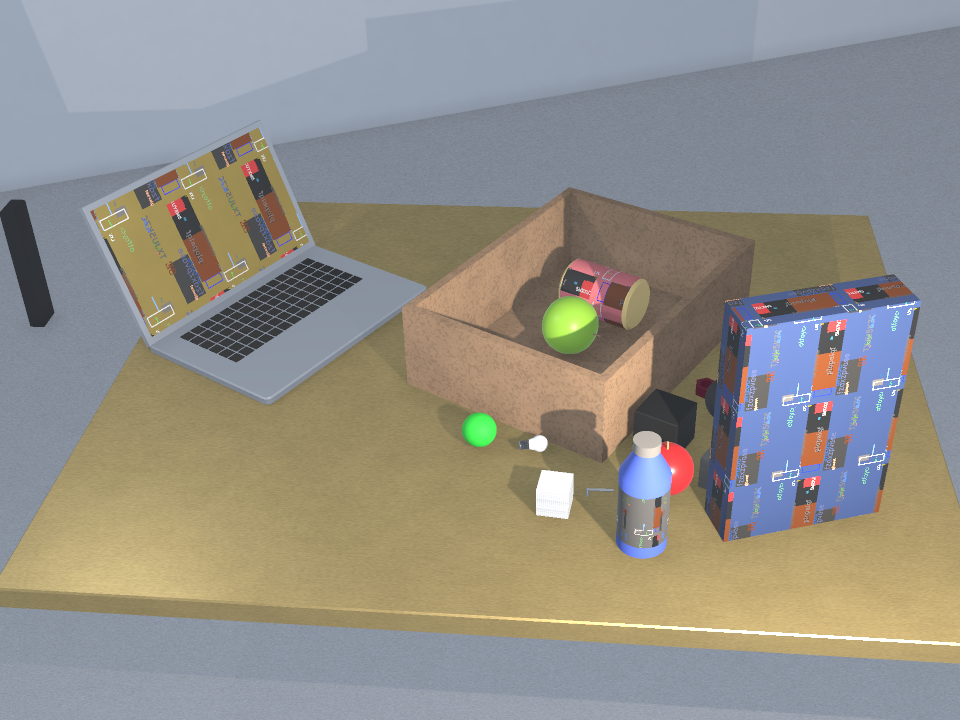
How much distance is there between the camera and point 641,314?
1.754 m

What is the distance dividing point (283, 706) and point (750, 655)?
77.8cm

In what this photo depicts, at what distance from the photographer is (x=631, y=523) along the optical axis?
1.356m

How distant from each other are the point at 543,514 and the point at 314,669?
2.693ft

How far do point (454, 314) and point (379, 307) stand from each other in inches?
6.39

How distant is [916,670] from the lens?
6.763 ft

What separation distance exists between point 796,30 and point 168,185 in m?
3.046

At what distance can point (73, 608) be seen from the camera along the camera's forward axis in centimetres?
137.3

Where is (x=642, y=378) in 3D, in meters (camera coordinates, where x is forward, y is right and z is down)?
(1.538, 0.200, 0.023)

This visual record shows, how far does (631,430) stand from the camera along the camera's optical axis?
1561 mm

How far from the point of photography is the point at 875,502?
1420 millimetres

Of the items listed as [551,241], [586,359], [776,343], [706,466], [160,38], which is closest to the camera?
[776,343]

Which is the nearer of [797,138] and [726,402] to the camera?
[726,402]

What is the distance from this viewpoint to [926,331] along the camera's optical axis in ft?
9.457

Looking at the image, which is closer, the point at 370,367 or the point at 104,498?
the point at 104,498

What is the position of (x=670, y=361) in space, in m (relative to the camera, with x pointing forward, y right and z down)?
(1.596, 0.243, 0.002)

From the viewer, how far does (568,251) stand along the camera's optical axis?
6.221 feet
